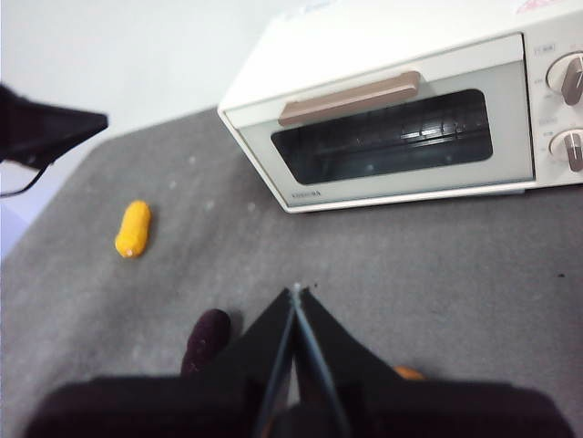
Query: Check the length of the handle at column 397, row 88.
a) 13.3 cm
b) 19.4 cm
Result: a
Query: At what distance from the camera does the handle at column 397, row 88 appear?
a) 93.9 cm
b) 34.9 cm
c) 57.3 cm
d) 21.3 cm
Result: b
